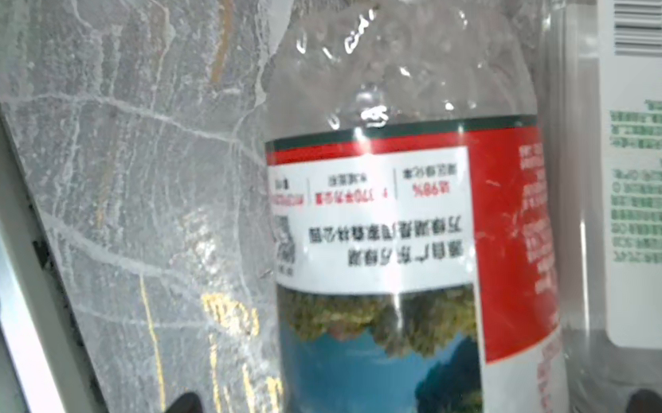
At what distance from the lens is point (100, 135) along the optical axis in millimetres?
177

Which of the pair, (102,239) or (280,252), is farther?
(102,239)

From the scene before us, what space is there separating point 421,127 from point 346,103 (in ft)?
0.047

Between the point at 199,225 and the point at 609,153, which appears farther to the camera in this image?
the point at 199,225

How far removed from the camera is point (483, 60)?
0.098 meters

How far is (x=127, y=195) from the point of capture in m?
0.175

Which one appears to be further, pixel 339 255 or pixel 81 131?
pixel 81 131

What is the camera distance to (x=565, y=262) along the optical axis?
0.388ft

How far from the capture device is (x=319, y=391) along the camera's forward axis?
104 millimetres

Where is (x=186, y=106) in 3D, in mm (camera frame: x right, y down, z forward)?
(-44, -30, 173)

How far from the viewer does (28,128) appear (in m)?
0.181

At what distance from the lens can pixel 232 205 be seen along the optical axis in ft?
0.557

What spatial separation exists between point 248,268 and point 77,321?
0.050 m

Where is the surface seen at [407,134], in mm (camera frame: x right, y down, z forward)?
(14, -12, 93)

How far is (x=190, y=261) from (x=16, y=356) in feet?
0.176

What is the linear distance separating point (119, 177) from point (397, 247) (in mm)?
111

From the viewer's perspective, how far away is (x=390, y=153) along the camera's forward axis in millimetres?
94

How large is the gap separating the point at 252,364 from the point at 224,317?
0.015m

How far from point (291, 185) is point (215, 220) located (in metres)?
0.072

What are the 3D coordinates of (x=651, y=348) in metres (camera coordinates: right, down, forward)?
(0.069, 0.029, 0.111)

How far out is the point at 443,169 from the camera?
0.093 meters
